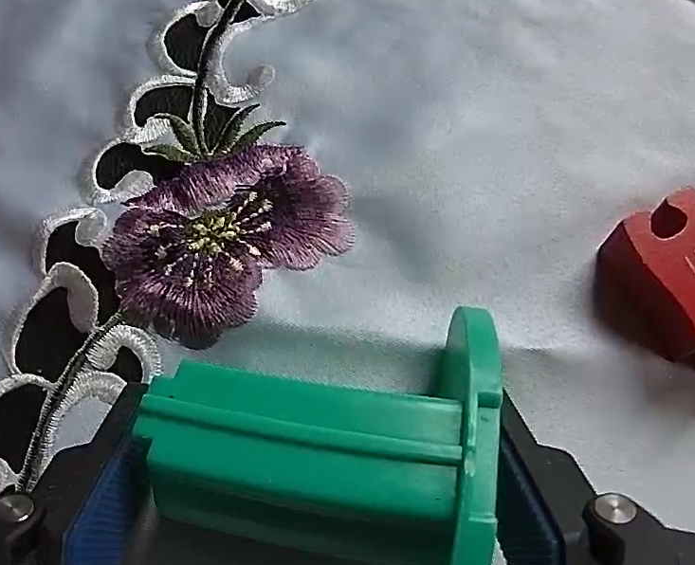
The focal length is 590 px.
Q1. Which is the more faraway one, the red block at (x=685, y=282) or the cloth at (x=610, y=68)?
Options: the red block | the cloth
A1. the cloth

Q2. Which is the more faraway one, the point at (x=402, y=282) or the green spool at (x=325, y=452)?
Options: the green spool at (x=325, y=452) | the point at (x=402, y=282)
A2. the point at (x=402, y=282)

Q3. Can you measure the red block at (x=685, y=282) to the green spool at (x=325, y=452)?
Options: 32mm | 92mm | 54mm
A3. 92mm

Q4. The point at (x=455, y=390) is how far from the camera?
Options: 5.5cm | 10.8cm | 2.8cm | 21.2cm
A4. 10.8cm

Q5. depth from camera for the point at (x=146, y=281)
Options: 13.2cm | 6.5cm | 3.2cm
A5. 13.2cm

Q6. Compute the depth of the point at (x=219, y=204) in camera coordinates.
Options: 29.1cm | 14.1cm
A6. 14.1cm

